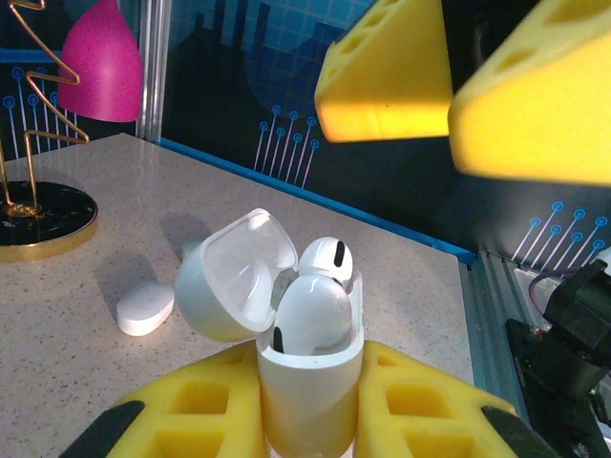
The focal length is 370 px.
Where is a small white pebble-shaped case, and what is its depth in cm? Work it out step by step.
Location: (145, 307)
Edge pixels: (133, 289), (158, 326)
Size in the image = sqrt((158 - 133)^2 + (326 - 289)^2) = 45 px
Actual size ≈ 4.4 cm
Depth = focal length * actual size / size in the image = 370 * 4.4 / 45 = 36.2 cm
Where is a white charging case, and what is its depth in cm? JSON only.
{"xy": [310, 391], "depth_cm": 6.6}
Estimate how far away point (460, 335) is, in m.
0.466
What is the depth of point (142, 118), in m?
0.779
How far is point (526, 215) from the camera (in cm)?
65.5
